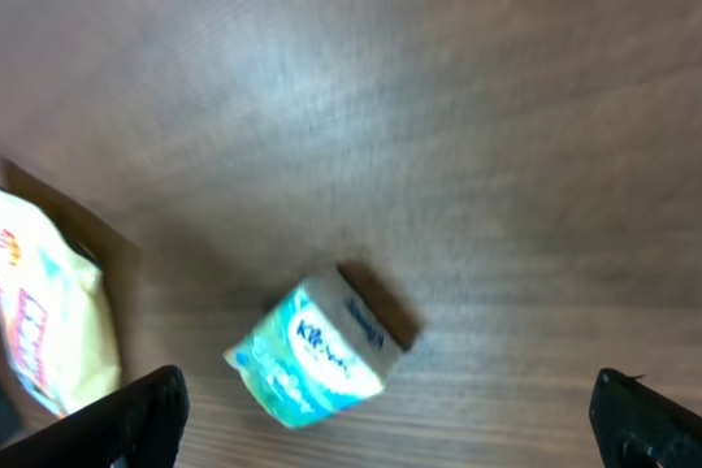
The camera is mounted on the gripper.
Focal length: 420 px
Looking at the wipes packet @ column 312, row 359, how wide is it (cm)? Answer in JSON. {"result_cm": 4.9}
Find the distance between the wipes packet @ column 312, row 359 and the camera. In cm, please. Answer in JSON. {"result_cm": 16.4}
